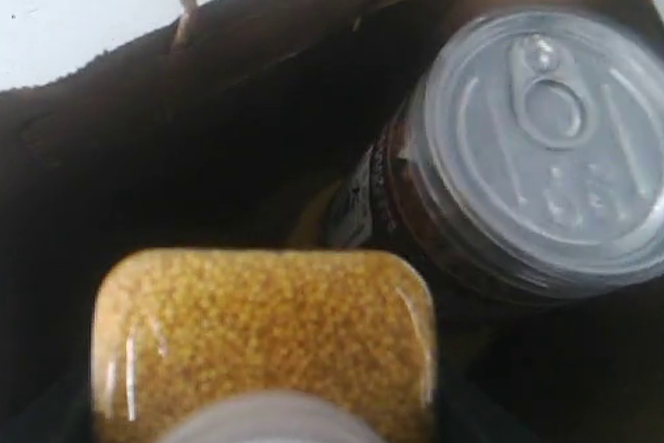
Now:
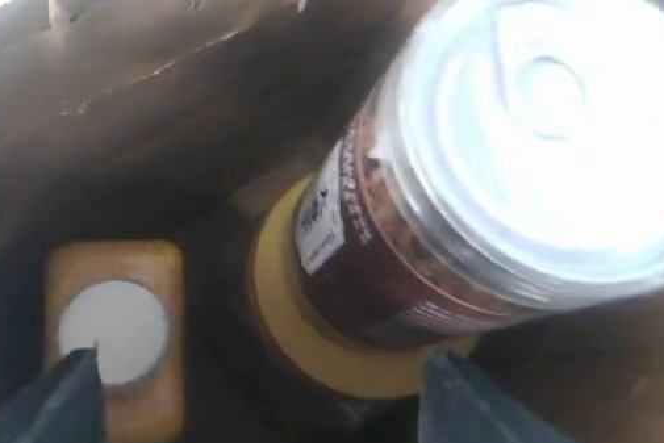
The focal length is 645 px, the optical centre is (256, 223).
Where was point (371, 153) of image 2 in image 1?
[400, 154]
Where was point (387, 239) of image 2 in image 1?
[411, 229]
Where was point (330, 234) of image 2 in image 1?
[360, 225]
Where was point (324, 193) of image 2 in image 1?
[356, 190]
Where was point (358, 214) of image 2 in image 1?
[386, 207]
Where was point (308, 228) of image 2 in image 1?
[339, 221]
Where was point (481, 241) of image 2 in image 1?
[491, 230]
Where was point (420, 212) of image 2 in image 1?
[441, 206]
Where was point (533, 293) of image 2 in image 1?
[538, 280]
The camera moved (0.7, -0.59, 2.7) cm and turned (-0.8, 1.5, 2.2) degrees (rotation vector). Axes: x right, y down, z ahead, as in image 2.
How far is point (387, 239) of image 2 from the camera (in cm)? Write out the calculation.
Same point in image 1: (411, 229)
Lens distortion: small
Corrected for the turn = (411, 229) rotated by (0.8, -1.5, -2.2) degrees = (393, 214)
Shift in y = 214 - 239 = -25 px
Pixels from centre = 214 - 223 = -9 px
Depth = (focal length × move down - pixels from centre × move ahead) / shift = (645 × (-0.59) - (-9) × 2.7) / (-25) = (-380.55 - (-24.3)) / (-25) = -356.25 / (-25) = 14.2 cm
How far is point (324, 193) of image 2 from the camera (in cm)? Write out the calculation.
Same point in image 1: (356, 190)
Lens distortion: small
Corrected for the turn = (356, 190) rotated by (0.8, -1.5, -2.2) degrees = (337, 178)
Shift in y = 178 - 193 = -15 px
Pixels from centre = 178 - 223 = -45 px
Depth = (focal length × move down - pixels from centre × move ahead) / shift = (645 × (-0.59) - (-45) × 2.7) / (-15) = (-380.55 - (-121.5)) / (-15) = -259.05 / (-15) = 17.3 cm
